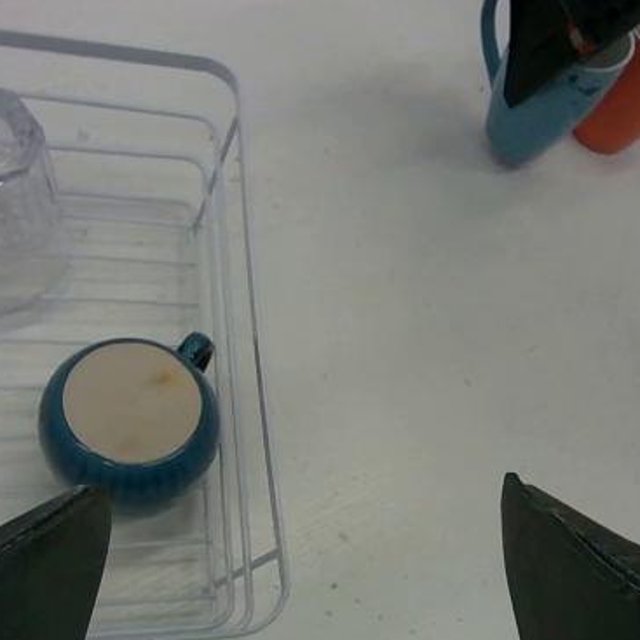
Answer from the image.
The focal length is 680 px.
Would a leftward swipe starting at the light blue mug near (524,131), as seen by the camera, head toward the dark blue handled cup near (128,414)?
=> Yes.
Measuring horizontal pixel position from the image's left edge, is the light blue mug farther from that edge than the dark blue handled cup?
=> Yes.
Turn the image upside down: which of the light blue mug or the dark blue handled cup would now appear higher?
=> The dark blue handled cup.
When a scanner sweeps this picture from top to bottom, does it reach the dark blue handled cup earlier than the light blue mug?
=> No.
